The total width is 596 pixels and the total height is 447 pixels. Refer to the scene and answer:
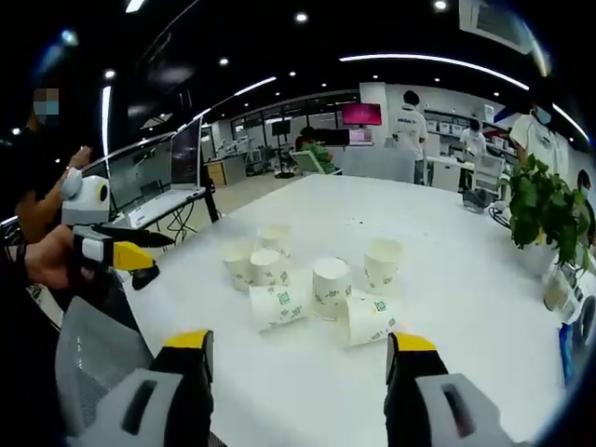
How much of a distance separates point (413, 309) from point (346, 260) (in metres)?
0.19

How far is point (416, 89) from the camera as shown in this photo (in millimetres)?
2805

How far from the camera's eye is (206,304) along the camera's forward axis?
13.56 inches

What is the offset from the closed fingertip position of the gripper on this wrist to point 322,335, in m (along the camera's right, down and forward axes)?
(0.025, 0.091, 0.141)

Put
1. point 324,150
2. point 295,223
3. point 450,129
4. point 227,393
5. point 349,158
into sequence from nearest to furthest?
point 227,393, point 295,223, point 349,158, point 324,150, point 450,129

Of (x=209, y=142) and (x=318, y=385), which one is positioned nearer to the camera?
(x=318, y=385)

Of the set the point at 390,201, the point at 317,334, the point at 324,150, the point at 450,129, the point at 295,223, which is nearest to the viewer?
the point at 317,334

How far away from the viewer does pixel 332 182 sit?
1016mm

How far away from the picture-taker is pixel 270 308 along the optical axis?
266 mm

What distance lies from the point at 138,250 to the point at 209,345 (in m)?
0.13

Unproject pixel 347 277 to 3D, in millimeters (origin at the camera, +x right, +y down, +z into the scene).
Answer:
(72, 56, 277)

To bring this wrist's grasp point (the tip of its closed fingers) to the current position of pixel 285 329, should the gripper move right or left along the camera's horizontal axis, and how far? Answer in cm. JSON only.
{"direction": "left", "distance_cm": 3.2}

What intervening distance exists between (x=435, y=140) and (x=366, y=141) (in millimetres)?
1042

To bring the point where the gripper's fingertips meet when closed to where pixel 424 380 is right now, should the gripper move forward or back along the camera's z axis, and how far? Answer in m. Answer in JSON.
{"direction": "back", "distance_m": 0.083}

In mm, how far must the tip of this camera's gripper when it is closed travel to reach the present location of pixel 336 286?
152

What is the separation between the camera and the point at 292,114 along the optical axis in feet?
15.43

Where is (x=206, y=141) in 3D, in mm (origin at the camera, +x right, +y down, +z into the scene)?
(-2751, -2907, 4833)

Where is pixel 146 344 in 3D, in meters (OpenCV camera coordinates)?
(-0.295, 0.205, 0.251)

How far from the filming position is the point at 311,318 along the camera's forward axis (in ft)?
0.98

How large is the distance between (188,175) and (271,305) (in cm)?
55.6

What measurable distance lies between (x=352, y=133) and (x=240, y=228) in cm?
258.6

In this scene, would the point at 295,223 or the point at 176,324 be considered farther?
the point at 295,223

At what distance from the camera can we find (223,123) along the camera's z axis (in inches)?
197.66

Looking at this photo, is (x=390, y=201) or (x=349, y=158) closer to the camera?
(x=390, y=201)

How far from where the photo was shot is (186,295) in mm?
368

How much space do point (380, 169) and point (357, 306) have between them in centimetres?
100.9

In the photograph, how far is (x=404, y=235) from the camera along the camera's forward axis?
0.49 metres
